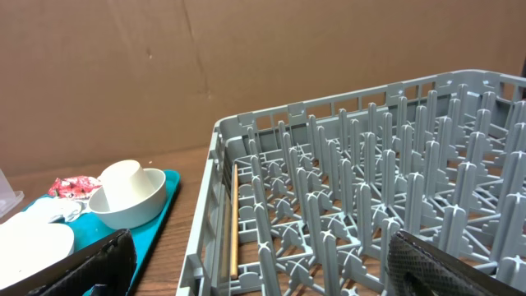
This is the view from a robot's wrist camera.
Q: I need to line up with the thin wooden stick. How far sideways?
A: Roughly 4.2 cm to the left for the thin wooden stick.
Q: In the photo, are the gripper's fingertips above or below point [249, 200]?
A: The gripper's fingertips appear below point [249, 200] in the photo.
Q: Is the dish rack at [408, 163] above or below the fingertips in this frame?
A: In the frame, the dish rack at [408, 163] is above the fingertips.
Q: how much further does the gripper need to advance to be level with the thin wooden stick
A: About 29.8 cm.
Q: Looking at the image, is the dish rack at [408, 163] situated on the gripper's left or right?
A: right
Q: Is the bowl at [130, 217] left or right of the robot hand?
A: Hmm, left.
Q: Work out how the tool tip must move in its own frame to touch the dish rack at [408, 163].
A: The fingertips will meet the dish rack at [408, 163] after a gripper-frame move of 20.6 cm to the right, 10.5 cm down and 26.1 cm forward.
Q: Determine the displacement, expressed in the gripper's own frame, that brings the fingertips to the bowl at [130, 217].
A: In the end effector's own frame, reaching the bowl at [130, 217] takes a move of 19.3 cm to the left, 18.5 cm down and 23.9 cm forward.
